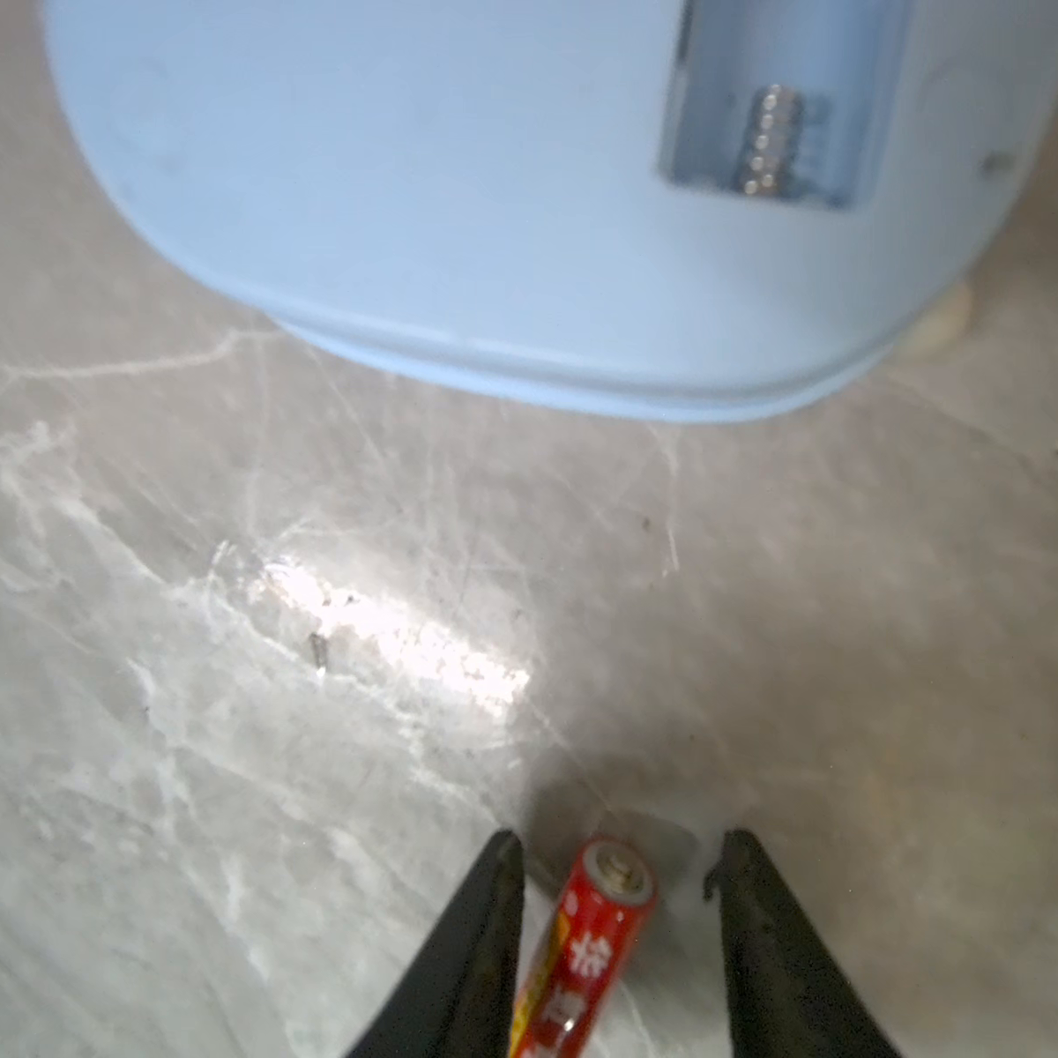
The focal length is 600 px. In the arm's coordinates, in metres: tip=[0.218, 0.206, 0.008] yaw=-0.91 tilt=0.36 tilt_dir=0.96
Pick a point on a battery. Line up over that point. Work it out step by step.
Battery: pixel (597, 935)
Going straight down, the gripper lands at: (618, 866)
Offset right in the image ≈ -0.003 m
Offset up in the image ≈ -0.008 m
Image right, in the arm's axes = (cos(yaw), sin(yaw)) = (cos(-0.91), sin(-0.91)) = (0.614, -0.790)
Image up, in the arm's axes = (-sin(yaw), cos(yaw)) = (0.790, 0.614)
Move = offset right × image right + offset up × image up = -0.003 × (0.614, -0.790) + (-0.008) × (0.790, 0.614) = (-0.008, -0.003) m
Goal = tip + move = (0.218, 0.206) + (-0.008, -0.003) = (0.210, 0.203) m
Distance to move = √((-0.008)² + (-0.003)²) = 0.009 m
Lined up to begin with (within 0.02 m)? 0.009 < 0.02, so yes
